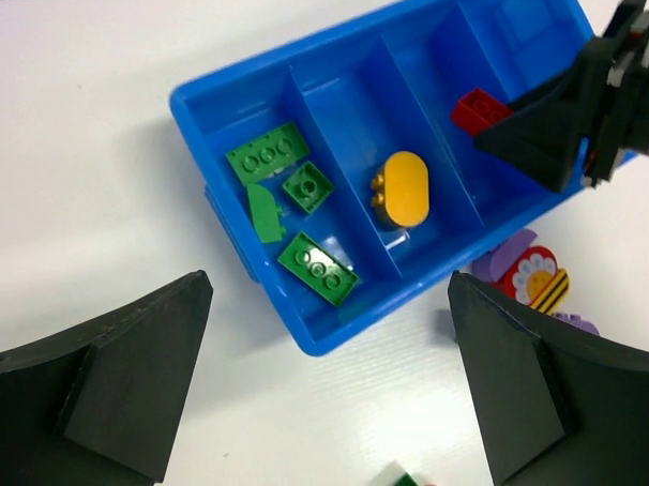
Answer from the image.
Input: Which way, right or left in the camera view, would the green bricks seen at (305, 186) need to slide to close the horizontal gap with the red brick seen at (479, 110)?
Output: right
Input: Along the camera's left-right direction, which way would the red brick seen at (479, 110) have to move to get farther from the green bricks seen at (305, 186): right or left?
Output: right
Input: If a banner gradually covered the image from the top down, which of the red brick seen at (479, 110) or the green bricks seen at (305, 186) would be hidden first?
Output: the red brick
